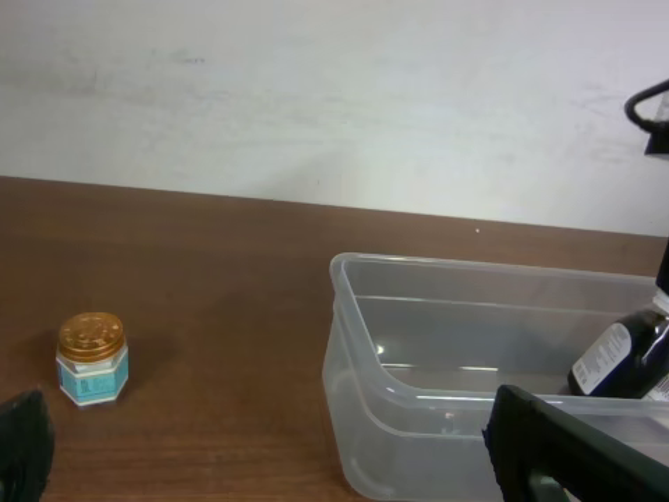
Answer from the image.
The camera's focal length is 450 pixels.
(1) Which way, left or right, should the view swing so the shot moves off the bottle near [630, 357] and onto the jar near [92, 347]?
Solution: left
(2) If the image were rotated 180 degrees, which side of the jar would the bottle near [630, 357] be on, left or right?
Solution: left
